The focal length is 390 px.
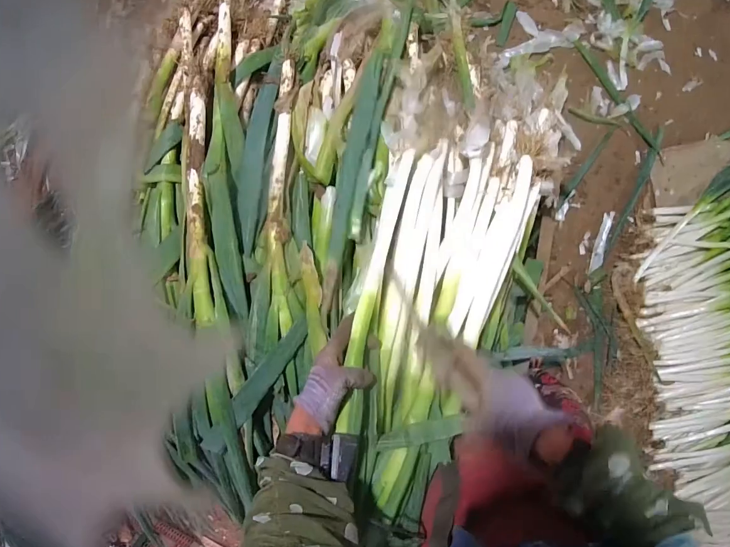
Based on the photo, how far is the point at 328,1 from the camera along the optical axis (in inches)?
23.76

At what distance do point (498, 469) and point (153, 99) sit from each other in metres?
0.756

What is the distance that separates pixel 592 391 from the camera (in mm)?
1040

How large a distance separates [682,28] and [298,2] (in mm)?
1324

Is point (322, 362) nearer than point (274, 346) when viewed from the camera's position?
Yes

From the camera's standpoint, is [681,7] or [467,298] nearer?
[467,298]

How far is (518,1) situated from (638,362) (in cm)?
118.0

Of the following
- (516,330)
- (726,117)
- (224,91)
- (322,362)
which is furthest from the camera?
(726,117)

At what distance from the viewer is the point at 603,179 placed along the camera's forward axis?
3.168 ft

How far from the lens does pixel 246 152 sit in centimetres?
55.2

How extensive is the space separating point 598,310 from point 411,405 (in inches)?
31.70

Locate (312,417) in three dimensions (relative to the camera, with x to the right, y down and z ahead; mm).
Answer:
(-66, 169, 431)

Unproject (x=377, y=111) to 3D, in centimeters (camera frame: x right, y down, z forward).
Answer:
(1.5, -25.8, 57.8)

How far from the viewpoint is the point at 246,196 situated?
1.823 feet

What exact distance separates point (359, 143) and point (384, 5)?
310 millimetres

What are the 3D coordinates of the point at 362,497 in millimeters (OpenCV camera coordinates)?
(-15, 310, 472)

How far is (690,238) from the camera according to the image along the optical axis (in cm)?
86.7

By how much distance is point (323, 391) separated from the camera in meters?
0.434

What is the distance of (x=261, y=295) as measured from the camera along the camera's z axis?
54.1 centimetres

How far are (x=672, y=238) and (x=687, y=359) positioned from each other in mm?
375

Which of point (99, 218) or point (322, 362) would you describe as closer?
point (322, 362)

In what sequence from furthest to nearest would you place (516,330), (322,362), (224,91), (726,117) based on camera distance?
(726,117)
(516,330)
(224,91)
(322,362)

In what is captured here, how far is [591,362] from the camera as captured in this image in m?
1.032
